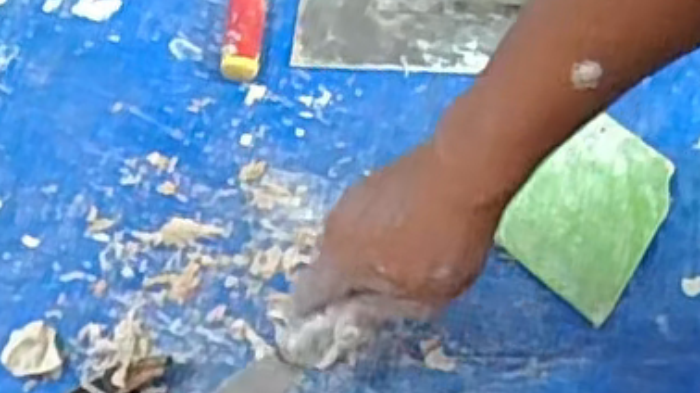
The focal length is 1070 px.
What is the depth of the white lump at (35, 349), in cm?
70.5
